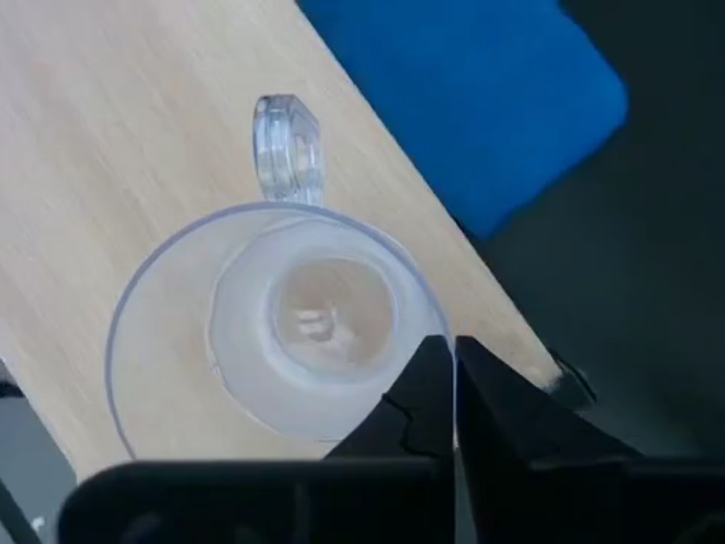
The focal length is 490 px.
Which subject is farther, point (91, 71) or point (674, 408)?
point (674, 408)

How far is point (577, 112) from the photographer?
309 millimetres

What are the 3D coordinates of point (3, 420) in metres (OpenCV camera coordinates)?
(-0.962, 0.402, 1.396)

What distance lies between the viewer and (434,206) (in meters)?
0.187

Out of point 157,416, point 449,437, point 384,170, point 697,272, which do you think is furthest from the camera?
point 697,272

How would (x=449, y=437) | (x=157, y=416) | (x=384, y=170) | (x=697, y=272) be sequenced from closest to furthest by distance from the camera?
1. (x=449, y=437)
2. (x=384, y=170)
3. (x=157, y=416)
4. (x=697, y=272)

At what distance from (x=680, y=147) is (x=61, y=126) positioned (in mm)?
343

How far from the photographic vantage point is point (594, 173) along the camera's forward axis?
30.9 cm

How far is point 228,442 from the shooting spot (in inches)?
8.06

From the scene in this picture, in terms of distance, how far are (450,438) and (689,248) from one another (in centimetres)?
30.9

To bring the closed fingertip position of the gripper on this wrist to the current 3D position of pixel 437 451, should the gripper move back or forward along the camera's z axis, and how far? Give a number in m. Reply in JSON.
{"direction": "back", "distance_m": 0.049}

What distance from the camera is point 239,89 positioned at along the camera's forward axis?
203mm

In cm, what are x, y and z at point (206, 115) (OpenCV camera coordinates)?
(-6.3, -6.4, 20.6)

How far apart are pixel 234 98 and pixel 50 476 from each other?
1.528m

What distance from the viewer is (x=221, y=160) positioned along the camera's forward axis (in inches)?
8.07

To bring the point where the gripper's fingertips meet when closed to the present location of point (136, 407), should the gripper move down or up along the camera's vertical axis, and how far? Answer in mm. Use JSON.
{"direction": "down", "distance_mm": 36}

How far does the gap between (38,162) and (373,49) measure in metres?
0.212

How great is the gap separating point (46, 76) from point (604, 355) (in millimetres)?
337

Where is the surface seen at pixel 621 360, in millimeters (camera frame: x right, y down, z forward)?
(170, 58, 305)

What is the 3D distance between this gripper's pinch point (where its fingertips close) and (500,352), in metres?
0.082

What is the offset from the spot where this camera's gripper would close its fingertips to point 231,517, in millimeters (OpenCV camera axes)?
(-30, -2, -71)

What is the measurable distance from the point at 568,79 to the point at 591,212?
8.9 cm

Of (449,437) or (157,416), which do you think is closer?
(449,437)

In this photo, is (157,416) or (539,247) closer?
(157,416)

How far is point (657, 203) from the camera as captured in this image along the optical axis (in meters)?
0.301

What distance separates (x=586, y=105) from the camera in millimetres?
308

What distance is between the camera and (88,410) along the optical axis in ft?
0.714
